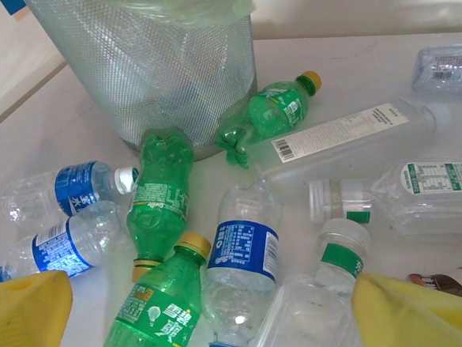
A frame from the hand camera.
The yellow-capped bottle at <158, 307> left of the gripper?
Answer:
yes
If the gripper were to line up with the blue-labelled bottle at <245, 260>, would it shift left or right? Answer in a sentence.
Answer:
Aligning the TCP with the blue-labelled bottle at <245, 260> requires a shift to the right.
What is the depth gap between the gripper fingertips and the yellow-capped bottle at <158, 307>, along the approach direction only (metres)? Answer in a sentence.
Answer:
Along where the gripper points, the separation between its tips and the yellow-capped bottle at <158, 307> is 0.09 metres.
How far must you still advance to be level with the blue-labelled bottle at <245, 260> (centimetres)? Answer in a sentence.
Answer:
To be level with the blue-labelled bottle at <245, 260>, the gripper must still advance 12 centimetres.
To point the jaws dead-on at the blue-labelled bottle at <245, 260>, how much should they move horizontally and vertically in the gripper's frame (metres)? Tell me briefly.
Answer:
Move 0.03 metres right and 0.09 metres down.
